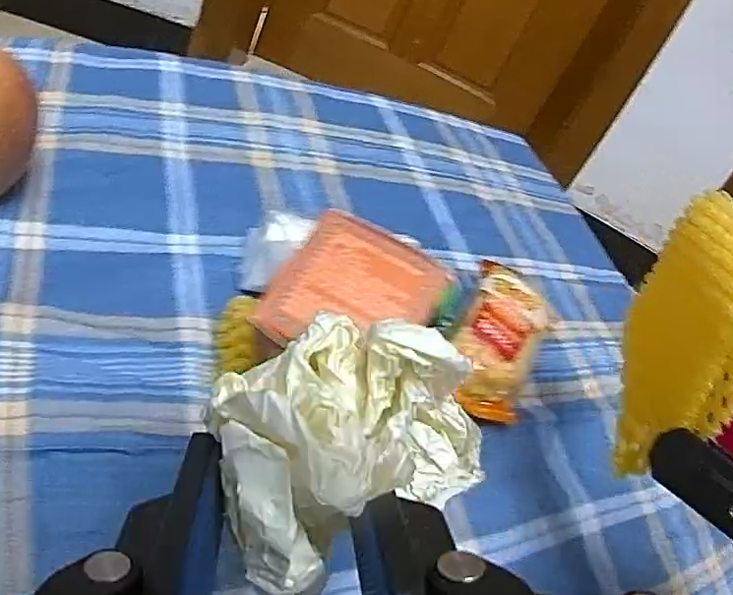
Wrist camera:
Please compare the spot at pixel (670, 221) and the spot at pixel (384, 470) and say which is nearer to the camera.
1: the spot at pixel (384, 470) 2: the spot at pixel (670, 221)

1

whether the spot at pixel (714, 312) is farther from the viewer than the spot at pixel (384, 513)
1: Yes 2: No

1

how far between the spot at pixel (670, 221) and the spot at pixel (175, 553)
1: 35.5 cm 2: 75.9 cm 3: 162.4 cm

3

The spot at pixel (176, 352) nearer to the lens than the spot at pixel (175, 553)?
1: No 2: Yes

1

